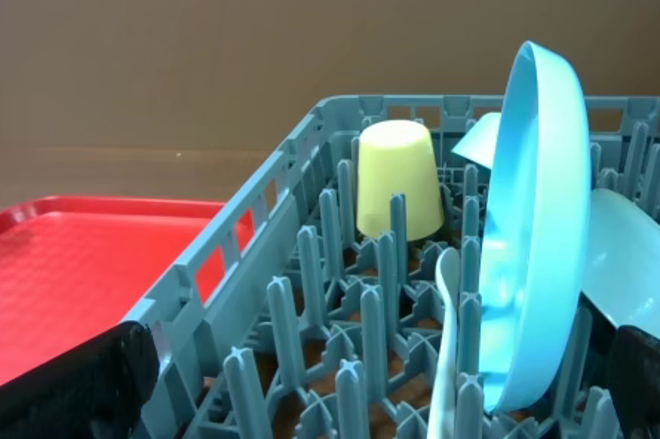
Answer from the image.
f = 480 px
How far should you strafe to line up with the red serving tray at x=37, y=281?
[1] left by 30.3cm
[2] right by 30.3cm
[1]
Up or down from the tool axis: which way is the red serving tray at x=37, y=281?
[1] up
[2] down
[2]
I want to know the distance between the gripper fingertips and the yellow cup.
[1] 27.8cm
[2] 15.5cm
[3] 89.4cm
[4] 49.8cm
[1]
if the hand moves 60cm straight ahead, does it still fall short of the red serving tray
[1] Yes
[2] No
[2]
